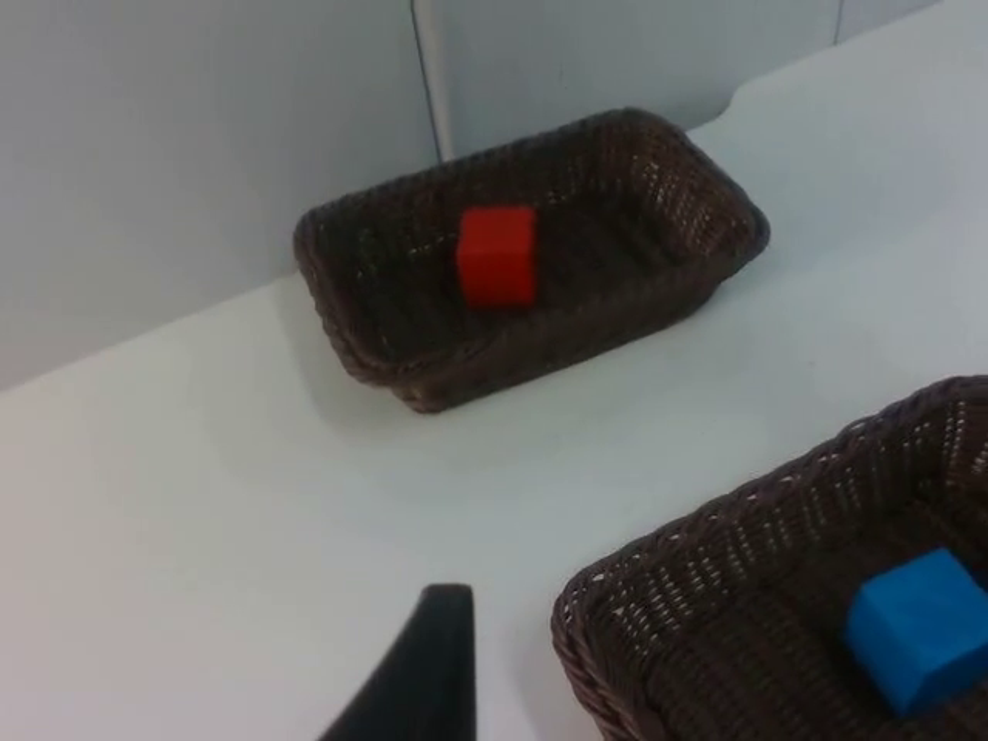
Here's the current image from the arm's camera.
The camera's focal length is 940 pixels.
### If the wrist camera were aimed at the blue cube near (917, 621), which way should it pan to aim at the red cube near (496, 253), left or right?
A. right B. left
B

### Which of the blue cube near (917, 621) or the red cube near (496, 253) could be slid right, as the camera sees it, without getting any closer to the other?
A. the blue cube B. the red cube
A

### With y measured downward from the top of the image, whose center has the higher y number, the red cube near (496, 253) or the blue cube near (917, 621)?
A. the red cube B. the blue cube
B

